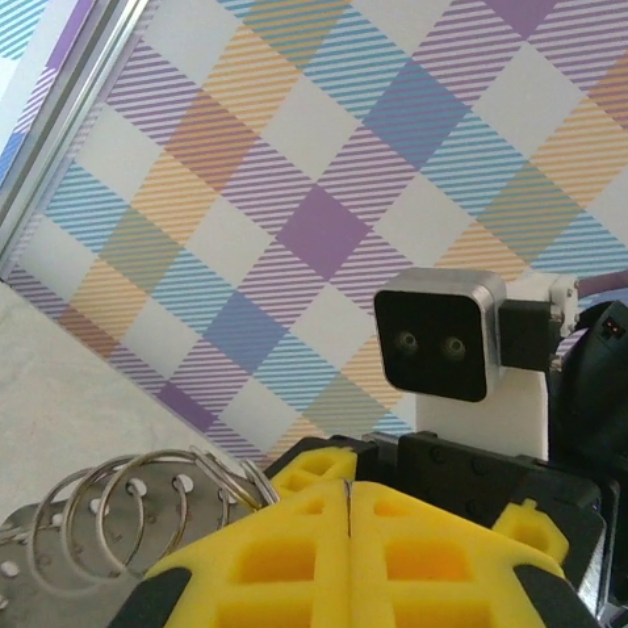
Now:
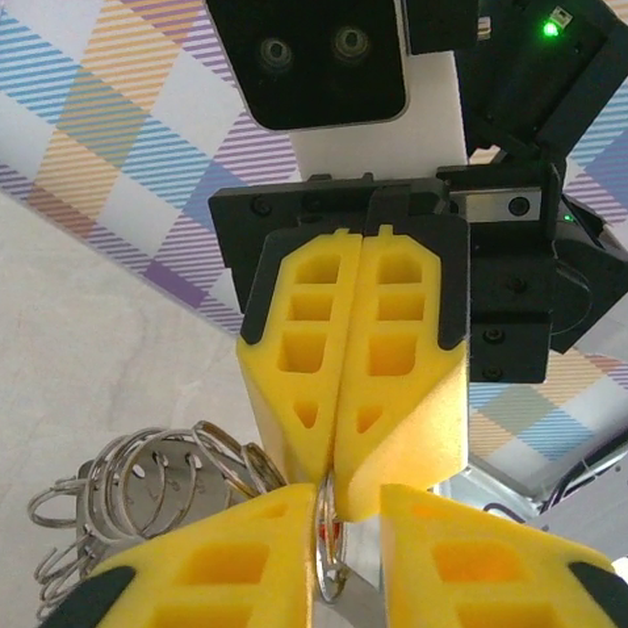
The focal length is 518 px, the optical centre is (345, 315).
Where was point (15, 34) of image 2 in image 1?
[79, 179]
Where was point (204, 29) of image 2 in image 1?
[241, 180]
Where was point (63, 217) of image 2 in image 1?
[89, 337]
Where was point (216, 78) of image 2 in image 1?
[247, 220]
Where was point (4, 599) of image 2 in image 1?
out of view
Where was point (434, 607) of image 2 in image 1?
on the gripper
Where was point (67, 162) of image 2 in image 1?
[102, 286]
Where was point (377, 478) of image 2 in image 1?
moved
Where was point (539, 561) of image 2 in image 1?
on the gripper
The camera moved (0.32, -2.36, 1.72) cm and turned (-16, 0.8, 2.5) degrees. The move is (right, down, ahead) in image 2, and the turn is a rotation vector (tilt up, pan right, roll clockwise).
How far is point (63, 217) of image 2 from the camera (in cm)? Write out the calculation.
In image 1: (89, 337)
Lens distortion: small
Corrected for the turn = (89, 337) rotated by (16, -0.8, -2.5) degrees = (71, 202)
Shift in y = 202 − 217 = -15 px
Pixels from centre = 202 − 315 = -113 px
Depth = (focal length × move down − pixels from centre × move ahead) / shift = (518 × (-2.36) − (-113) × 1.72) / (-15) = (-1222.48 − (-194.36)) / (-15) = -1028.12 / (-15) = 68.5 cm
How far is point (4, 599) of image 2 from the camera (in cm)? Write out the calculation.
In image 1: out of view, so can't triangulate
Depth by eye ≈ 36.0 cm
